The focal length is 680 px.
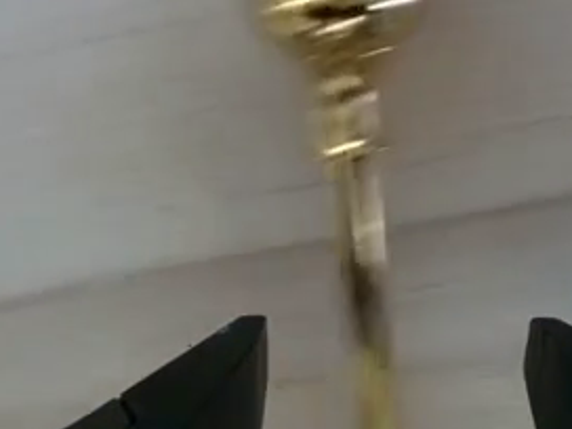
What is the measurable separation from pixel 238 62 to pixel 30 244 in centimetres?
5.7

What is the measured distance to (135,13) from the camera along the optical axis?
4.58 inches

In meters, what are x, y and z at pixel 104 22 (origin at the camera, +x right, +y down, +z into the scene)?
(-0.031, -0.032, 0.118)

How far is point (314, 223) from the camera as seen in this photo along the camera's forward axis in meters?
0.12

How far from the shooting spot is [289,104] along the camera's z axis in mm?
117

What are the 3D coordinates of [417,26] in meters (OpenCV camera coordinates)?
(0.021, -0.030, 0.108)

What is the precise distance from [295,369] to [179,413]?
0.07m

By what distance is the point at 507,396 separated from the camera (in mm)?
131

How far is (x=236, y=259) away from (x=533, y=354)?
0.06 metres

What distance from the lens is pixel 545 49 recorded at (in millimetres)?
107

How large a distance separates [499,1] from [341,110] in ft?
0.10

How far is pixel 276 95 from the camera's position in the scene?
0.12 m

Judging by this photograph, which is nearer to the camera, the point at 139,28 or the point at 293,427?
the point at 139,28

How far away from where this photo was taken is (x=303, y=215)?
12.5cm

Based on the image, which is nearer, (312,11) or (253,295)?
(312,11)

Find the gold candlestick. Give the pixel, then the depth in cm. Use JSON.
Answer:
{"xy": [358, 158], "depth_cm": 11.8}

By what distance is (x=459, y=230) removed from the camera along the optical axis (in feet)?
0.40
